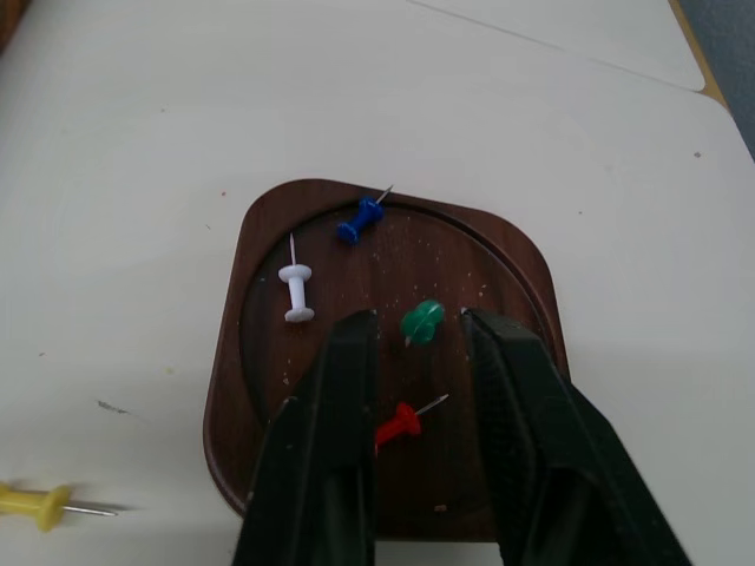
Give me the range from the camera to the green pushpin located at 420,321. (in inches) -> 4.8
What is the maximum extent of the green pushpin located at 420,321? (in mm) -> 14
